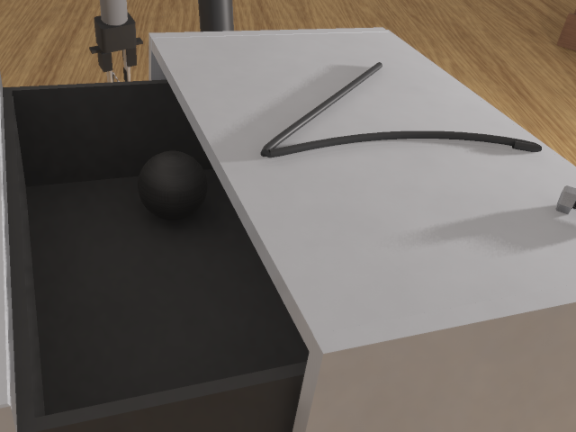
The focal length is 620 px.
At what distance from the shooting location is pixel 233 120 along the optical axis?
0.480 metres

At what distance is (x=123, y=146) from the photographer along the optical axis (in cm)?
63.7

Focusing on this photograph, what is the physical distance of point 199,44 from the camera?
0.599 meters

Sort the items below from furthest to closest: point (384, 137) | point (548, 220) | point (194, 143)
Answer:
point (194, 143) > point (384, 137) > point (548, 220)

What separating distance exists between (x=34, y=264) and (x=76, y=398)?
0.502 feet

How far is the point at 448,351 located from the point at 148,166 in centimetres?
34.2

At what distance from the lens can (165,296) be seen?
52.0cm

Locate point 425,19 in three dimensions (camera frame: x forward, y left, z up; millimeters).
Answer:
(2297, -497, 714)

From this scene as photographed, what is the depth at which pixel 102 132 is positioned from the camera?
619 millimetres

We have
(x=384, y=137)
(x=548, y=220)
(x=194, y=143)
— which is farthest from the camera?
(x=194, y=143)

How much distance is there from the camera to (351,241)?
0.371 meters

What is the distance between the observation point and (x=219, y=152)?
0.437m

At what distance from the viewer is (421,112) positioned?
0.532 meters

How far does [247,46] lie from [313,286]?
0.347 metres

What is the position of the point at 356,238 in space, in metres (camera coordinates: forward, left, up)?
(0.375, -0.041, -0.013)

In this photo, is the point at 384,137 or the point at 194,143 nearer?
the point at 384,137

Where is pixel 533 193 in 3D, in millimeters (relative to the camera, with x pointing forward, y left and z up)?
(444, -170, 16)

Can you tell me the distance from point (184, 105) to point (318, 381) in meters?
0.277

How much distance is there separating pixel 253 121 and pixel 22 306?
0.722 feet

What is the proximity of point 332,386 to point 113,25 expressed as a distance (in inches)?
34.45

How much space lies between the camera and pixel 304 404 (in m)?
0.327

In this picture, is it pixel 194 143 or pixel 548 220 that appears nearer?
pixel 548 220
